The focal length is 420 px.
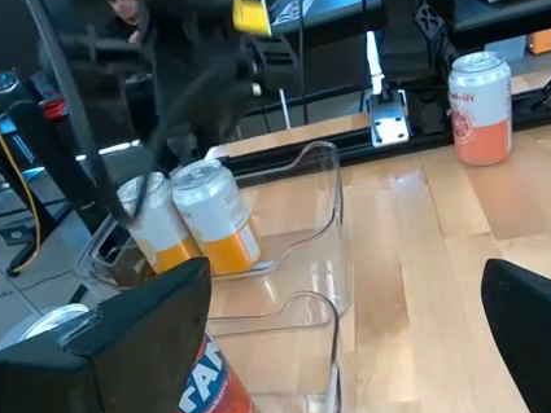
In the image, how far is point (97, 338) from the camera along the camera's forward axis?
0.220 feet

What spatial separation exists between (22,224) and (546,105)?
309.9cm

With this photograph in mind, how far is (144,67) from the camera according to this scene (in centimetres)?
30.1

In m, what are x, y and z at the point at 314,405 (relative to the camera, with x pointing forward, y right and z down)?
(0.325, 0.031, 0.156)

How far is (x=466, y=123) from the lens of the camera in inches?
18.75

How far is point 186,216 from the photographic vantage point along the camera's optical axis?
0.436 m

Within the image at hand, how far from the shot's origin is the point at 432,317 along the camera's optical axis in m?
0.353

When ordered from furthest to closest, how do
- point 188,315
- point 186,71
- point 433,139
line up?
point 433,139, point 186,71, point 188,315

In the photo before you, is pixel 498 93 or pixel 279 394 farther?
pixel 498 93

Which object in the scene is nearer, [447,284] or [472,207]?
[447,284]

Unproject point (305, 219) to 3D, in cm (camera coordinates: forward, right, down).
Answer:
(53.1, 3.8, 1.7)

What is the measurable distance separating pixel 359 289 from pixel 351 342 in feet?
0.201

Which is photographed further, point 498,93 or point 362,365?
point 498,93

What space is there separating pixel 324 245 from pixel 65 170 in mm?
1782

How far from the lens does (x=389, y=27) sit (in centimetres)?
48.7

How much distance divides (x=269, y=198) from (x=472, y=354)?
0.352 meters

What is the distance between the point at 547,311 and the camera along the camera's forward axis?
0.250ft

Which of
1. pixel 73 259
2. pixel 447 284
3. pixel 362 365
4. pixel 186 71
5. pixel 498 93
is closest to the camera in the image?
pixel 186 71

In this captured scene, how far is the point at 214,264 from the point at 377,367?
0.210 metres

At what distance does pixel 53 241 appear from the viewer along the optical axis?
8.674 feet

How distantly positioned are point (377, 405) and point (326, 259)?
0.177 meters

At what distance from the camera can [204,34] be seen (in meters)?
0.280

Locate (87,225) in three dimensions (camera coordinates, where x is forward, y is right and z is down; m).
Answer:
(2.100, -0.920, 0.096)
